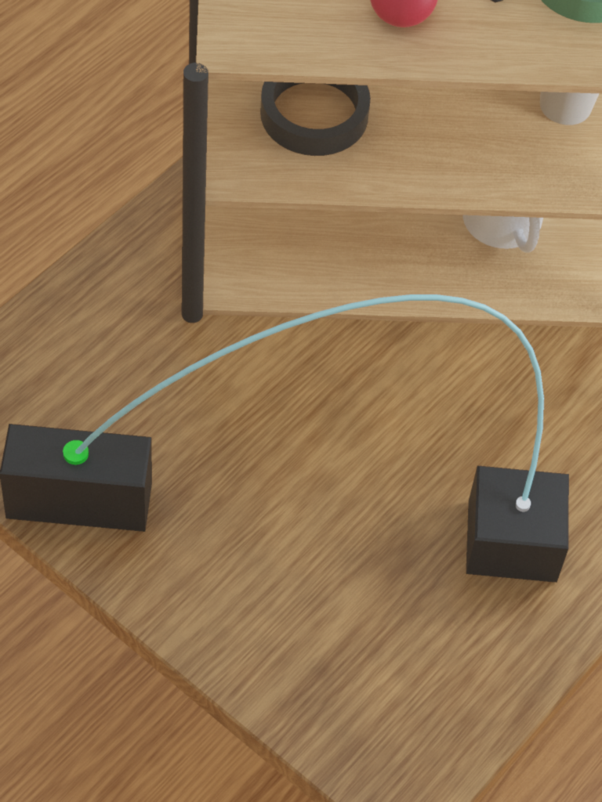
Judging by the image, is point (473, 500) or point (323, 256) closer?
point (473, 500)

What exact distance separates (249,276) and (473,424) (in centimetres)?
26.0

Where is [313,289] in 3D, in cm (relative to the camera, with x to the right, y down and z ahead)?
(1.2, -10.6, 190.3)

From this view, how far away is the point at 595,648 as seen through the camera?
1721 mm

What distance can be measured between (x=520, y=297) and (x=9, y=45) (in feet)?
4.25

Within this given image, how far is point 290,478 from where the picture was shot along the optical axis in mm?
1797

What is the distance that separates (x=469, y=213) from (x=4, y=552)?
0.97 m

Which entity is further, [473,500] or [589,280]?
[589,280]

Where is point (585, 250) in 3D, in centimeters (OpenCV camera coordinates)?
(27.7, -14.7, 194.6)

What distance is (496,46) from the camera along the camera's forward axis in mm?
1640

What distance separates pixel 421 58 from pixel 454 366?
0.35 meters

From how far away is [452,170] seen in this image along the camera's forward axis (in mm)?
1779

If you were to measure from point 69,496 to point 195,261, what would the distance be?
24.8 centimetres

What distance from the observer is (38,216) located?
278.4 centimetres

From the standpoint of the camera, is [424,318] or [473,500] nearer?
[473,500]

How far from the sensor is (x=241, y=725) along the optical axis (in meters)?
1.67

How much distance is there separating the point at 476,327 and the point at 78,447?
16.68 inches

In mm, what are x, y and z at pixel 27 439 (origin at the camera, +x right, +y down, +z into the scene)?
(-234, 33, 1709)

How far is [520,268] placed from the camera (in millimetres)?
1930

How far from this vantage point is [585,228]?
1.96 metres

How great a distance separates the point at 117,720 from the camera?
238.0 cm
